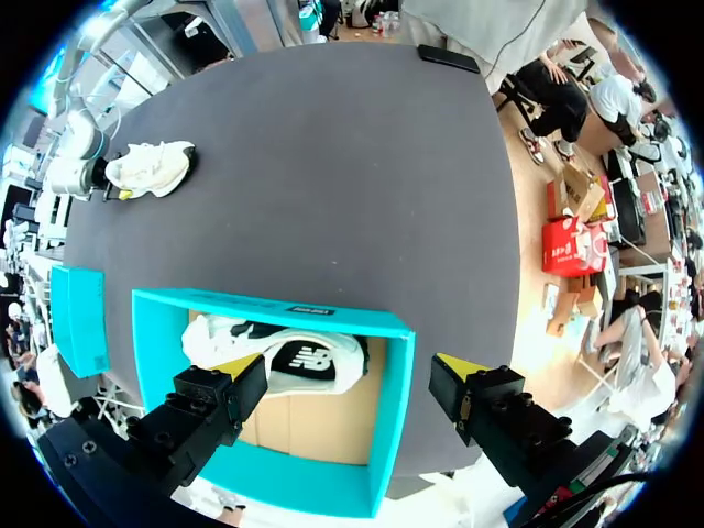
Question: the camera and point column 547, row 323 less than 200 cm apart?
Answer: Yes.

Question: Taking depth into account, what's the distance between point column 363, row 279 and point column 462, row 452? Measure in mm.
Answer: Roughly 406 mm.

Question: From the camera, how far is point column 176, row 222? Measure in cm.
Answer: Roughly 37.1 cm.

